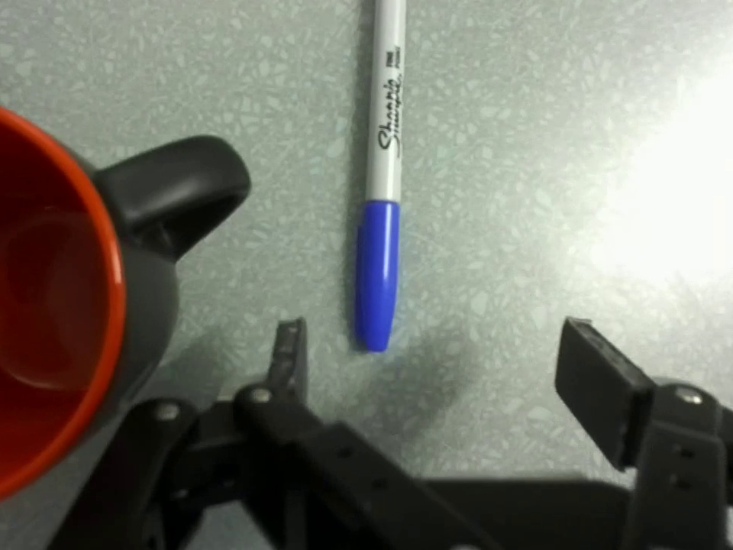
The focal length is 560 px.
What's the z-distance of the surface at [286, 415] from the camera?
Roughly 11.0 centimeters from the viewpoint.

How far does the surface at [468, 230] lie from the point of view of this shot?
Estimated at 20.1 centimeters.

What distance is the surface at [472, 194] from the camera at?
The depth is 20.1 centimeters.

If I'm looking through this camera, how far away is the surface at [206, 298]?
About 19.2 centimeters.

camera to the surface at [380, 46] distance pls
I'd estimate 19.7 centimeters.

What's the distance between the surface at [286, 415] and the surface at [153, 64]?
approx 14.5 centimeters

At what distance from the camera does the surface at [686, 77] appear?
Its depth is about 21.0 centimeters.

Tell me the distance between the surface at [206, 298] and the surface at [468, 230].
Estimated: 9.5 centimeters.

